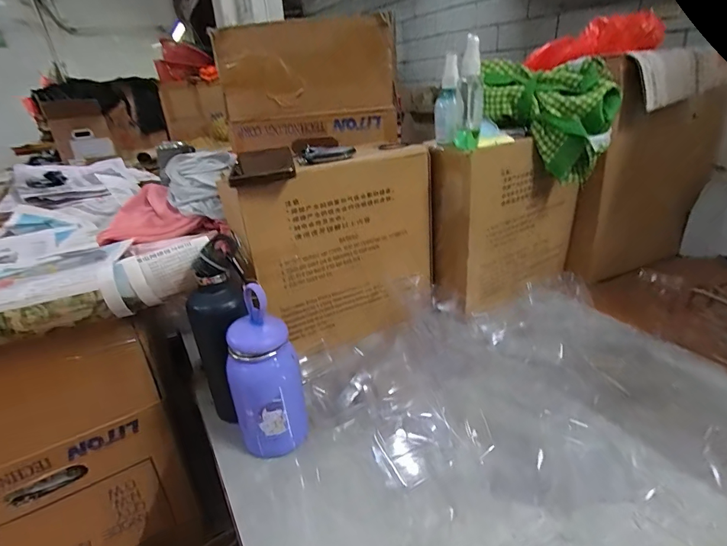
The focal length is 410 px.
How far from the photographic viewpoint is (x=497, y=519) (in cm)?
37.3

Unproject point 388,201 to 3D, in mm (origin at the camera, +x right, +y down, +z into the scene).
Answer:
(36, -105, 592)

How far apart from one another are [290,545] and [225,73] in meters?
0.73

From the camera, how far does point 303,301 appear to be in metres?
0.58

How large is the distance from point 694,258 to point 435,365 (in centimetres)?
69.0

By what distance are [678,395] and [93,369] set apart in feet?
2.36

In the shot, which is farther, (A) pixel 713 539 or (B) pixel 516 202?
(B) pixel 516 202

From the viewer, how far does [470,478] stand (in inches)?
16.17

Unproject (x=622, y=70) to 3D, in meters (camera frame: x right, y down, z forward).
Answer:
(0.403, -0.316, 0.633)

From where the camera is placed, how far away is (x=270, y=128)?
0.78 meters

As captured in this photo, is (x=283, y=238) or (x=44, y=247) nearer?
(x=283, y=238)

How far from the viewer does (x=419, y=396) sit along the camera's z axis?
1.632 feet

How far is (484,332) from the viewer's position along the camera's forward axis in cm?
62.6

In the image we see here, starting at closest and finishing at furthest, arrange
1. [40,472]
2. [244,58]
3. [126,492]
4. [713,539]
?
[713,539]
[40,472]
[126,492]
[244,58]

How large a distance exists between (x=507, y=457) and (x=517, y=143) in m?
0.42

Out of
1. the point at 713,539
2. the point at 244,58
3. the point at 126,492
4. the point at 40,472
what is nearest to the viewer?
the point at 713,539

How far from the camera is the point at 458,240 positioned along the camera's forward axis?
0.62 m

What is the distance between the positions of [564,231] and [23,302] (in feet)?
2.59

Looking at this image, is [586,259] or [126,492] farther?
[586,259]

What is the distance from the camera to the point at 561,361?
0.54 meters

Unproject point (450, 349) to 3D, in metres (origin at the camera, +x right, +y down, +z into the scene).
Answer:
(0.120, 0.105, 0.559)

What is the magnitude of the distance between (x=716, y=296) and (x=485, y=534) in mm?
580

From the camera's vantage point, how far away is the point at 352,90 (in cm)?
87.7
